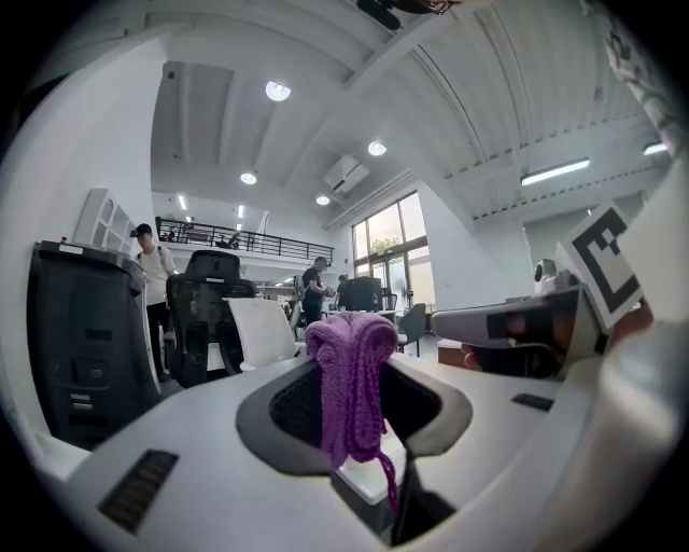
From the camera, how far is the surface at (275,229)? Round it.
I'd say 5.84m.
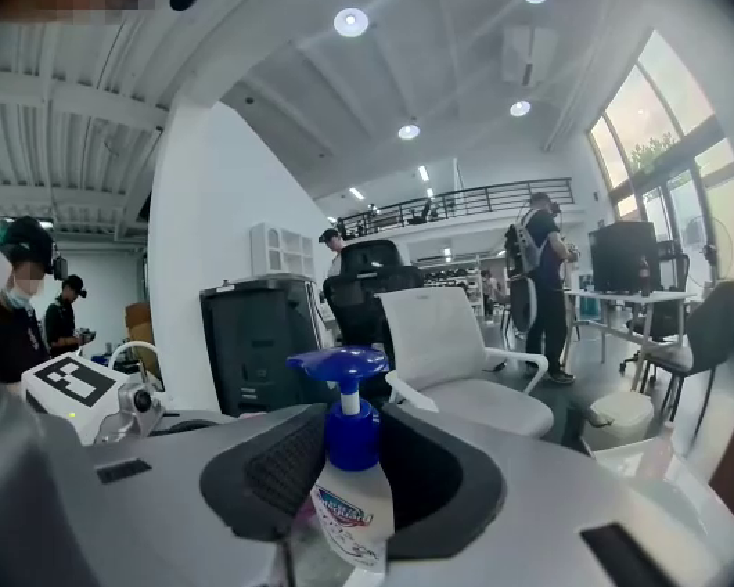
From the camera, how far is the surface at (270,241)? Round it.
I'd say 2.33m.
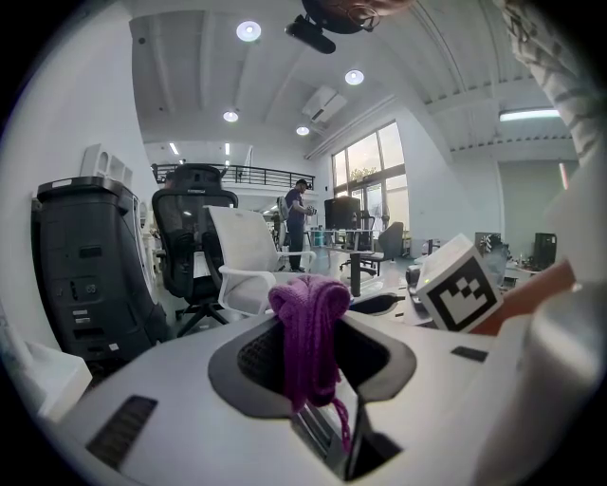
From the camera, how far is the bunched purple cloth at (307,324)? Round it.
I'd say 0.08m.
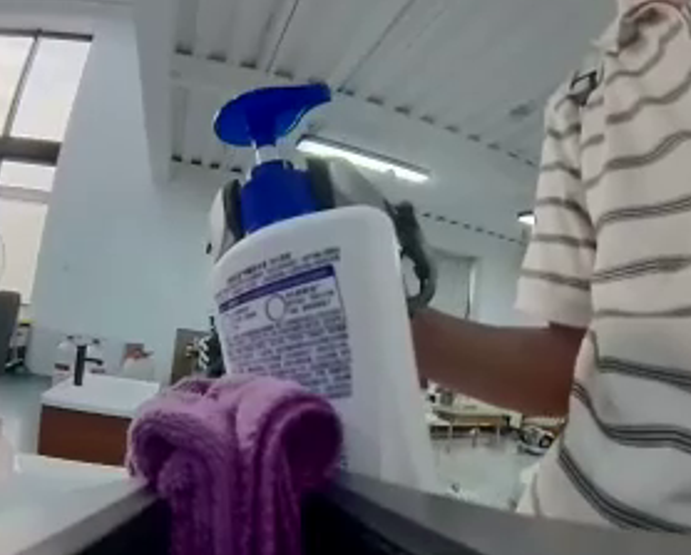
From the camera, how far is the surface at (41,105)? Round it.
I'd say 3.35m.
